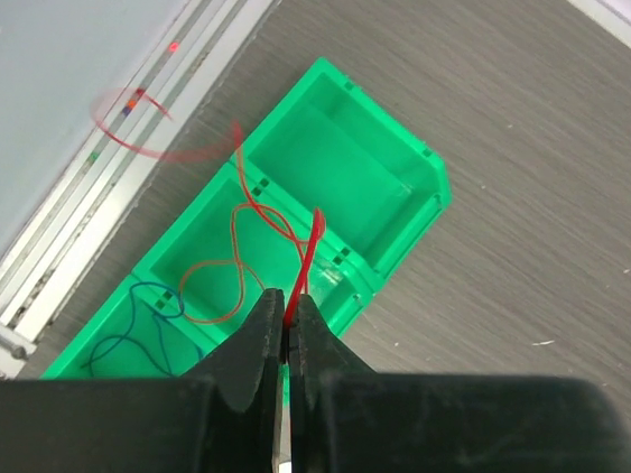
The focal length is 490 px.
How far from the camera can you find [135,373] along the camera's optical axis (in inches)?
17.61

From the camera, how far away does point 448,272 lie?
507 millimetres

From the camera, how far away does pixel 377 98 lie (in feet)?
1.655

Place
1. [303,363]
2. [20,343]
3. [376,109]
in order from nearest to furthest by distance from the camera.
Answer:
[303,363], [376,109], [20,343]

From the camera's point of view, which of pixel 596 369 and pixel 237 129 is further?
pixel 596 369

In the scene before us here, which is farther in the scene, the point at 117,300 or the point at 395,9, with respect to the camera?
the point at 395,9

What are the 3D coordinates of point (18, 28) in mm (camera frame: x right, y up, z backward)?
(-195, 137, -308)

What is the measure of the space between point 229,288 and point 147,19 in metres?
0.271

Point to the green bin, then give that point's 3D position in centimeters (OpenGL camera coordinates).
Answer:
(326, 161), at (1.1, 7.5, -49.1)

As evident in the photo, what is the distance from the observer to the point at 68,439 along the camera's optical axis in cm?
3.0

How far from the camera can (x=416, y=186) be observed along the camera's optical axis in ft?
1.590

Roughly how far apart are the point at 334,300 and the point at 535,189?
251 millimetres

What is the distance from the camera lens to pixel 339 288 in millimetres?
466

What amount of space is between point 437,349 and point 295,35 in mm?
352

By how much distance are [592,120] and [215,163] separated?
40.8cm

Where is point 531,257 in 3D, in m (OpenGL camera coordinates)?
(0.228, -0.022, -0.521)

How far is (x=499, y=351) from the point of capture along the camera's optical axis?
511 mm

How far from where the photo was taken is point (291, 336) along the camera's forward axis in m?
0.105
